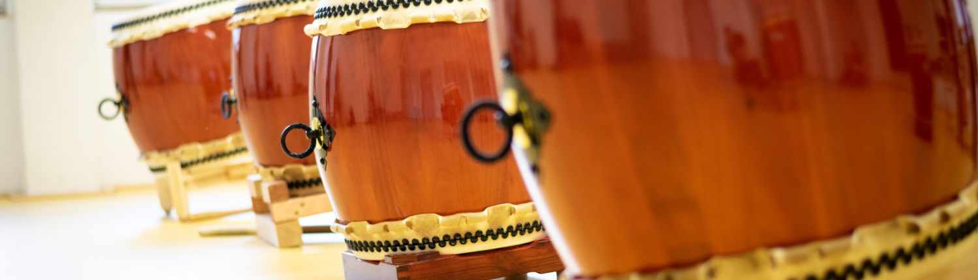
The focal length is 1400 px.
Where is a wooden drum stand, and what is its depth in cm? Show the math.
Pixel: (197, 172)
Endpoints: (158, 189), (248, 152)
Span in the image = sqrt((248 - 158)^2 + (189 - 152)^2) = 97 px
Real span: about 34.3 cm
Distance from the camera = focal length * real span / span in the image = 1400 * 34.3 / 97 = 495.1 cm
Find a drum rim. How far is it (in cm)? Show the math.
Pixel: (445, 225)
Endpoints: (334, 231), (541, 223)
Span in the image = sqrt((541 - 334)^2 + (231 - 223)^2) = 207 px
Real span: about 44.3 cm
Distance from the camera = focal length * real span / span in the image = 1400 * 44.3 / 207 = 299.6 cm
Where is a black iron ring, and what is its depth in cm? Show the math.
Pixel: (502, 122)
Endpoints: (485, 101), (488, 162)
Span in the image = sqrt((488 - 485)^2 + (162 - 101)^2) = 61 px
Real span: about 9.5 cm
Distance from the camera = focal length * real span / span in the image = 1400 * 9.5 / 61 = 218.0 cm
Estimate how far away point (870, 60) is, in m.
2.12
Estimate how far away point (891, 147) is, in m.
2.13
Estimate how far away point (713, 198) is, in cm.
213.1
